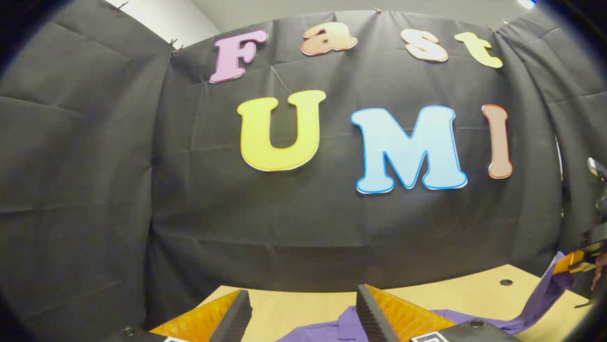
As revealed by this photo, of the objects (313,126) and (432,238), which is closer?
(432,238)

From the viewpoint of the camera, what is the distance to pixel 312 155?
800 mm

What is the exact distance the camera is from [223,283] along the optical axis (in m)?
0.782

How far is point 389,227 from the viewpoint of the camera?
675 mm

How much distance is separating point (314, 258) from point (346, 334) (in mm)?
336

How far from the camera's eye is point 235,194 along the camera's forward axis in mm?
825

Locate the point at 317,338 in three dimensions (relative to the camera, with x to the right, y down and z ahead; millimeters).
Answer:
(36, 466, 400)

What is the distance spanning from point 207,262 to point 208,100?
2.791ft

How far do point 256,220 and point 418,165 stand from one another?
620 millimetres

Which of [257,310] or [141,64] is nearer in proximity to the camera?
[257,310]

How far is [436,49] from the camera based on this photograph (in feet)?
2.337

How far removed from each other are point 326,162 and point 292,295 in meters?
0.536

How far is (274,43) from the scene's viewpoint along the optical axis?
95.9 centimetres

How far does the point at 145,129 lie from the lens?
3.096 ft

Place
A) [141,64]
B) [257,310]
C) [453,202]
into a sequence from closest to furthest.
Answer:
[257,310], [453,202], [141,64]

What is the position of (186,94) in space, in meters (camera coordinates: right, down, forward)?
(-0.620, -0.479, 1.005)

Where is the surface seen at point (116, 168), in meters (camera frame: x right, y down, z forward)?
(-0.851, -0.041, 0.749)

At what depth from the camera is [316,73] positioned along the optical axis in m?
0.863

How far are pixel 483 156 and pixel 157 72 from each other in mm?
1726

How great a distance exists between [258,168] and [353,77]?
0.554m

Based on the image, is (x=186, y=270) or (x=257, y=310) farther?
(x=186, y=270)

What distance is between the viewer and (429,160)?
0.665 m

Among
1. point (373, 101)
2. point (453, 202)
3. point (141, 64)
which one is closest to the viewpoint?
point (453, 202)
